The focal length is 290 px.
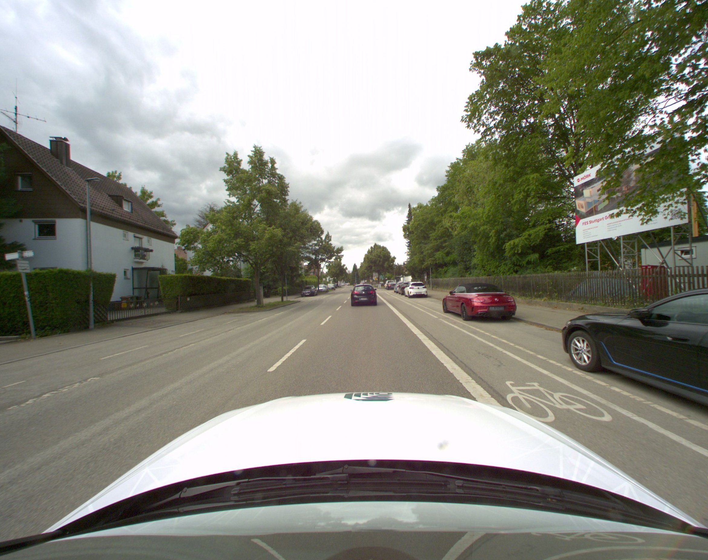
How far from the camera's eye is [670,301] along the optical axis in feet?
11.9

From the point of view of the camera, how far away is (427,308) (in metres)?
16.2

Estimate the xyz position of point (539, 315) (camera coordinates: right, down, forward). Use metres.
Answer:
(6.97, 1.31, 10.78)

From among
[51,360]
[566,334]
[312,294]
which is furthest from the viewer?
[312,294]

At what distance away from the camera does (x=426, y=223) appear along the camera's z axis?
37559mm

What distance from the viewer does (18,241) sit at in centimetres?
1741

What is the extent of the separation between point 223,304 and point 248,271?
13.5m

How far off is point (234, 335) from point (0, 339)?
783cm

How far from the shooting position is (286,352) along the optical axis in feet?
22.1

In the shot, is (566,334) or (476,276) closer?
(566,334)

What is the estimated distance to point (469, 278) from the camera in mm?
23825

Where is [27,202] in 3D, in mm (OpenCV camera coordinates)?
(-18541, -4360, 17478)

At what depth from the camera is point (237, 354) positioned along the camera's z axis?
22.5 feet

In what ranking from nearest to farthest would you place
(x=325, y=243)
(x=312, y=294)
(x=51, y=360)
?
(x=51, y=360)
(x=312, y=294)
(x=325, y=243)

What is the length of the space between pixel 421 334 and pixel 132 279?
22567 mm

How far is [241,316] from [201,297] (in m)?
6.31

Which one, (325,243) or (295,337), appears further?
(325,243)

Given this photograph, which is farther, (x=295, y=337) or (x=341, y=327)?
(x=341, y=327)

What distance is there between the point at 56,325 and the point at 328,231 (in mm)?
40837

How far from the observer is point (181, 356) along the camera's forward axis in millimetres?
6986

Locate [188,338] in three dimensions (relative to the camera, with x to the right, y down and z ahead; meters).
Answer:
(-5.49, 1.91, 10.03)

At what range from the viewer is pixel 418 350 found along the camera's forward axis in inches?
254

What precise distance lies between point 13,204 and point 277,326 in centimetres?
1749
